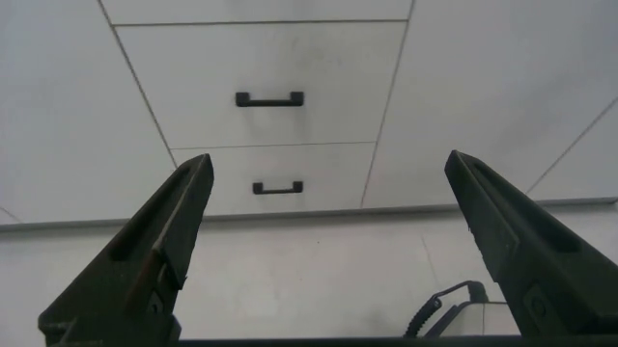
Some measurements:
Q1. Camera distance of the surface at (x=422, y=38)?
A1. 400 millimeters

Q2. Compute the depth of the surface at (x=585, y=160) in camera coordinates.
A2. 649 millimeters

Q3. Does the gap between the lens and the surface at (x=212, y=233) exceed 400 millimeters?
A3. yes

